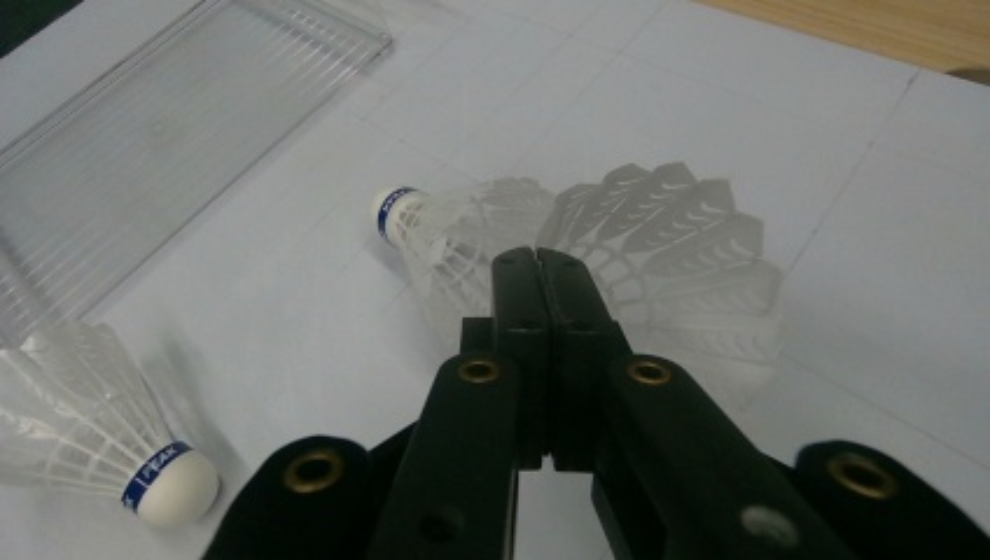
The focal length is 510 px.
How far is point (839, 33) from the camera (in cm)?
23.7
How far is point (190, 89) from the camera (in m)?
0.307
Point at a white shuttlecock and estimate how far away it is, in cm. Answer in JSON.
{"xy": [87, 442], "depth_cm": 16.9}
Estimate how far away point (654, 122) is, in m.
0.233
